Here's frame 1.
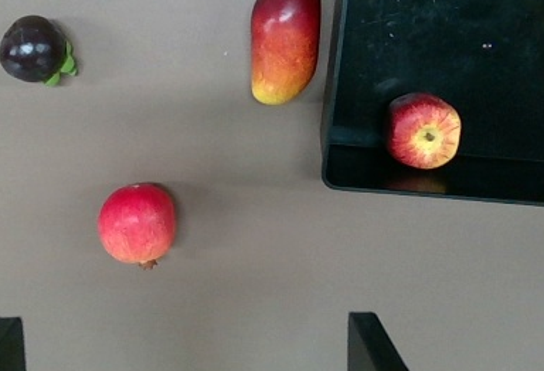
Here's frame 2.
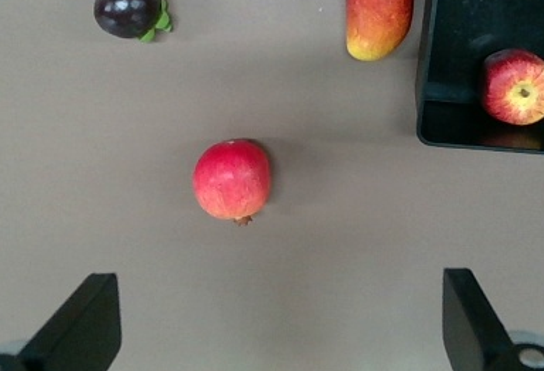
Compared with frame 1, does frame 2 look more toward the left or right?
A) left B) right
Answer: A
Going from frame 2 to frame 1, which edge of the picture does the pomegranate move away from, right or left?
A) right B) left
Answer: A
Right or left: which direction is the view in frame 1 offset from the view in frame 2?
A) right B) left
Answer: A
